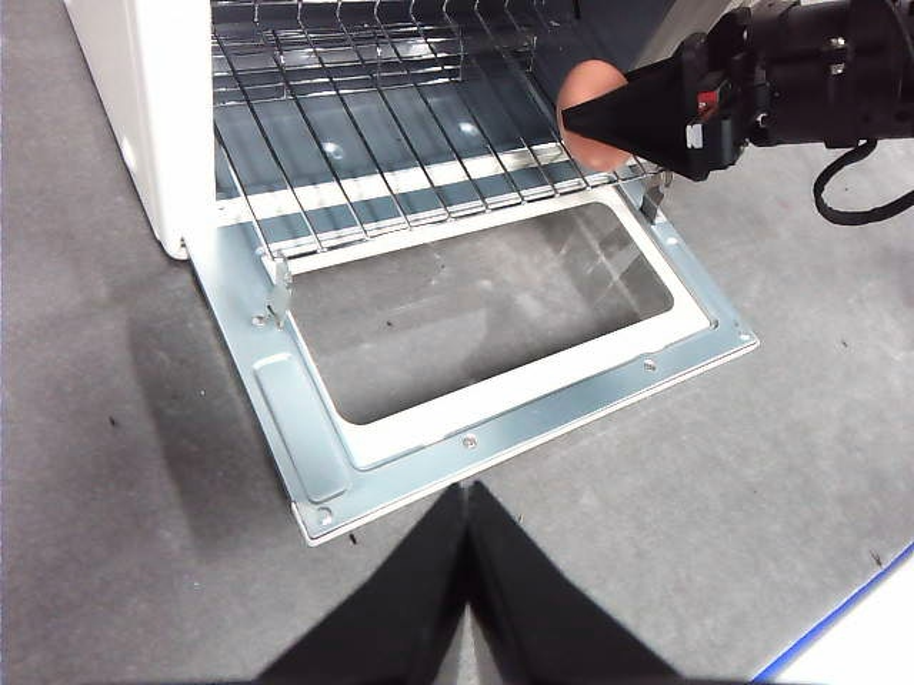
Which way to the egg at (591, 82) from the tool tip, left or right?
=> My answer: right.
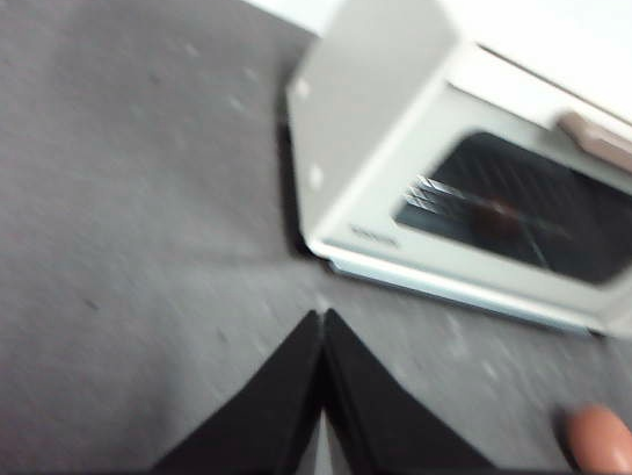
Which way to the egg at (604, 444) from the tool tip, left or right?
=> My answer: right.
